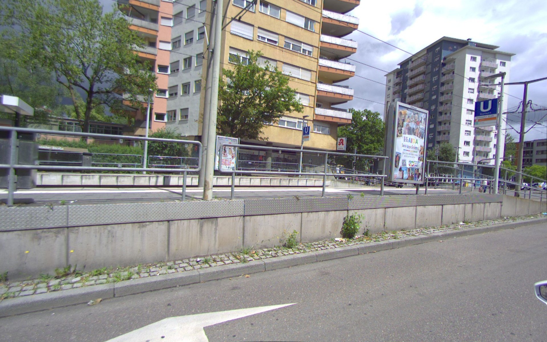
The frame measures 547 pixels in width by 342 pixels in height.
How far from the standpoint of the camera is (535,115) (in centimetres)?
2145

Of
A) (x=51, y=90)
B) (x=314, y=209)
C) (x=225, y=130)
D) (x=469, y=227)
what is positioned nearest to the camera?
(x=314, y=209)

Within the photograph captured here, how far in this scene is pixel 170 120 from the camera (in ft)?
108

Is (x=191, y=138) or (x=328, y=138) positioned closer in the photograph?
(x=191, y=138)

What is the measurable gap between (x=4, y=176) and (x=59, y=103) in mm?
35204

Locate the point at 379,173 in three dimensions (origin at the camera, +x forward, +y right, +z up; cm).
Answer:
(663, 247, -2)

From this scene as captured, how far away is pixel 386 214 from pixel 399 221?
1.68 ft

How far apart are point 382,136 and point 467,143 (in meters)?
86.3

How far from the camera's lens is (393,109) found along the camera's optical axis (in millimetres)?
6806

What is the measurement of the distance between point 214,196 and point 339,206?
8.69 ft

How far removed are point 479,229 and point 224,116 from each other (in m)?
18.7

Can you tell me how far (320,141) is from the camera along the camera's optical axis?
3364 cm

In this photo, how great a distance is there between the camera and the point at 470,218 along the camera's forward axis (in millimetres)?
8723

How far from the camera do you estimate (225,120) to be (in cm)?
2385

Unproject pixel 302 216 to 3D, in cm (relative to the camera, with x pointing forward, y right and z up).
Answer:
(538, 52, -79)

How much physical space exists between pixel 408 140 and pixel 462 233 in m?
2.70

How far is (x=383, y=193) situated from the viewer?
666cm

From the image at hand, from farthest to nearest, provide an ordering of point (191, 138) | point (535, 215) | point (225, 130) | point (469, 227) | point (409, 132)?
1. point (225, 130)
2. point (535, 215)
3. point (469, 227)
4. point (409, 132)
5. point (191, 138)

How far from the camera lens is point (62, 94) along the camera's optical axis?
29.9 m

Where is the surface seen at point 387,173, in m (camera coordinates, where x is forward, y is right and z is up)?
(6.76, 2.69, -0.02)

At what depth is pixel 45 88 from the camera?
90.3ft

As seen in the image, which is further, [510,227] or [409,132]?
[510,227]

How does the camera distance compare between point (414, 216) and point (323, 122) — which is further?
point (323, 122)
